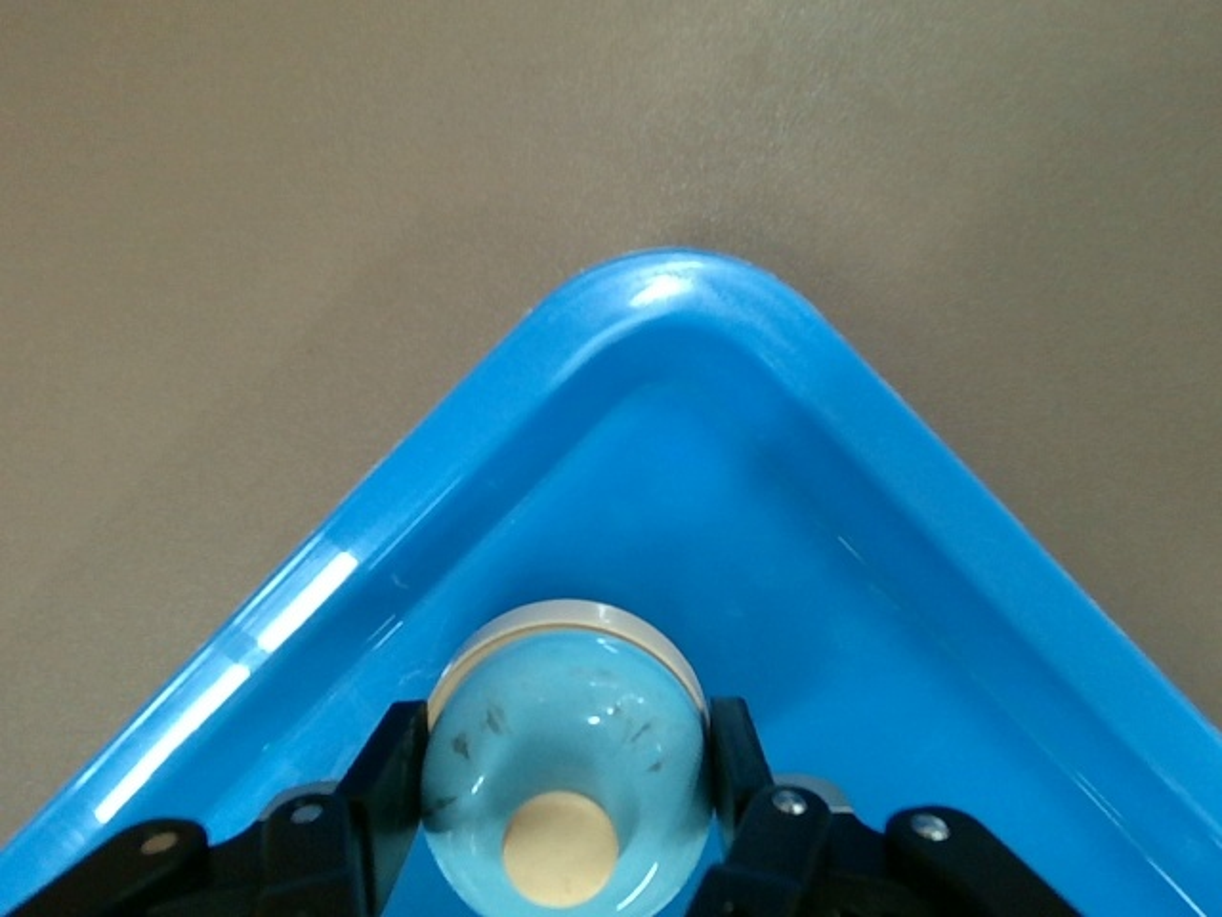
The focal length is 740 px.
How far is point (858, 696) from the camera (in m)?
0.173
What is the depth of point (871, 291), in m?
0.170
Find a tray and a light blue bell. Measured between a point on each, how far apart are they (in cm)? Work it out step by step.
Tray: pixel (669, 287), depth ~ 13.8 cm
Light blue bell: pixel (569, 717), depth ~ 12.9 cm
Gap across the image ~ 7.9 cm
Depth gap = 13.8 - 12.9 = 0.9 cm
Distance = sqrt(gap across the image**2 + depth gap**2) = sqrt(7.9**2 + 0.9**2) = 8.0 cm
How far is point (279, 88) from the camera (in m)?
0.170
